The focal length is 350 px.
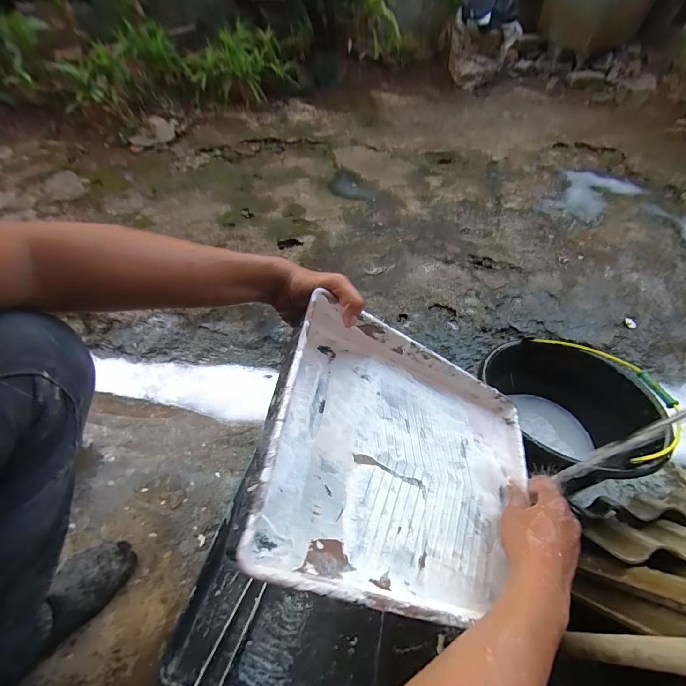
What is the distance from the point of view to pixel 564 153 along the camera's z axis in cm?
170.4

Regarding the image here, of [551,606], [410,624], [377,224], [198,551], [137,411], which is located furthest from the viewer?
[377,224]

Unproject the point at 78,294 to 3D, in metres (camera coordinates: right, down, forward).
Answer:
(-0.267, -0.049, 0.354)

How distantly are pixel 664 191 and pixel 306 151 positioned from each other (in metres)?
1.578

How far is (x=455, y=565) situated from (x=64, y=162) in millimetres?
2157

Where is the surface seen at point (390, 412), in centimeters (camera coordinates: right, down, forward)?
(5.8, 8.6, 43.4)

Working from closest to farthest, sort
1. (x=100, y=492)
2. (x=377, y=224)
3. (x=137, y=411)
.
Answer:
1. (x=100, y=492)
2. (x=137, y=411)
3. (x=377, y=224)

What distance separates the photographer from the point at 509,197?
4.641 ft

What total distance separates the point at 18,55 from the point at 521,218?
2674 millimetres

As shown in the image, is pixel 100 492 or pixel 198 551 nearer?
pixel 198 551

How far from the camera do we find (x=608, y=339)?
91.5 cm

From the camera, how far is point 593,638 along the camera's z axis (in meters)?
0.348

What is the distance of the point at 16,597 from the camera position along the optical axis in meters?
0.417

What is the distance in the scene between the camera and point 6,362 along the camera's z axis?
11.54 inches

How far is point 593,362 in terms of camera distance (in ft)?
2.255

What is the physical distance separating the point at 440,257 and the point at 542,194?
700 mm

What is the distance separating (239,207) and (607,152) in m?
1.764

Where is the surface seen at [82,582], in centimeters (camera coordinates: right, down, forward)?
(-38.5, 35.5, 52.0)

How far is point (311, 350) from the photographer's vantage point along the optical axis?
1.485 ft

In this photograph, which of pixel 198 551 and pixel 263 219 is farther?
pixel 263 219

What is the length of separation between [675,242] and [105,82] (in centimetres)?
241.3

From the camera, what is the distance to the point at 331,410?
418 mm
